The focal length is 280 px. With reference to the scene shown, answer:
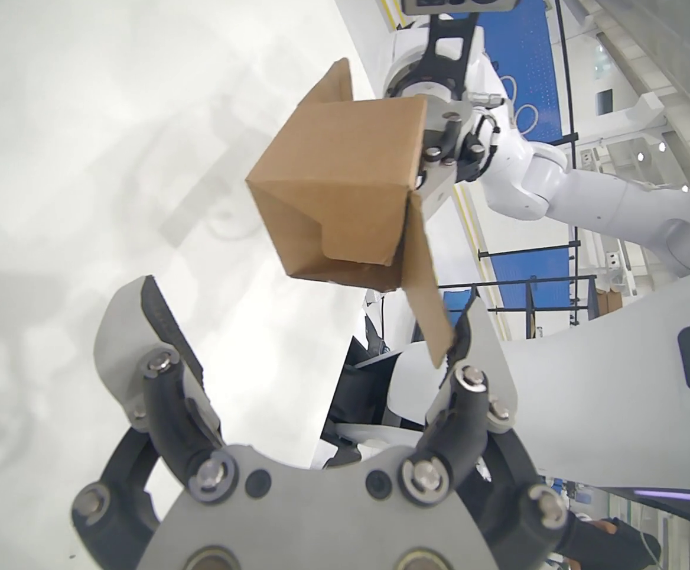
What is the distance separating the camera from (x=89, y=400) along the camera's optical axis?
0.180m

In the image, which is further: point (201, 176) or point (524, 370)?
point (524, 370)

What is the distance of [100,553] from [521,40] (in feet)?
10.715

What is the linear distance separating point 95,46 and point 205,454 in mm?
307

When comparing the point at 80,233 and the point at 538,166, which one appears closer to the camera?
the point at 80,233

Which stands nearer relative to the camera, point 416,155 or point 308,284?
point 416,155

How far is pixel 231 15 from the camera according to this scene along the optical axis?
30.0 cm

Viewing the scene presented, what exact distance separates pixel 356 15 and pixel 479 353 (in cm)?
269.4

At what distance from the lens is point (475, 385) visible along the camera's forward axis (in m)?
0.084

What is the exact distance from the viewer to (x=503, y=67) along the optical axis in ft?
7.672

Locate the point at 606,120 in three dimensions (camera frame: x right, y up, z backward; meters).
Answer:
(4.016, 2.511, -4.268)

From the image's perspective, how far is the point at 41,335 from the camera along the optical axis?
0.524ft

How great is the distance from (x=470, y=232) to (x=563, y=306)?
4.645 feet

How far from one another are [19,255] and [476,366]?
261 mm

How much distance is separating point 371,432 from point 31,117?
762 millimetres

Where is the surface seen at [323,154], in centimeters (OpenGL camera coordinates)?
(-1.0, 6.2, -13.4)

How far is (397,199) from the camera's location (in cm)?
12.2

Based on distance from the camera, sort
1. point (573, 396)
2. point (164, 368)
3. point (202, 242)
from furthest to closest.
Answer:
1. point (573, 396)
2. point (202, 242)
3. point (164, 368)

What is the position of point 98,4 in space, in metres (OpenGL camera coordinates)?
(-0.198, 0.228, -0.187)

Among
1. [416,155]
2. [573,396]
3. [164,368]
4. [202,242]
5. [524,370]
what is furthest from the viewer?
[524,370]

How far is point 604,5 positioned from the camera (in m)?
4.180

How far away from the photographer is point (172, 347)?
0.078 m

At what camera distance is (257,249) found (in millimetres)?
321
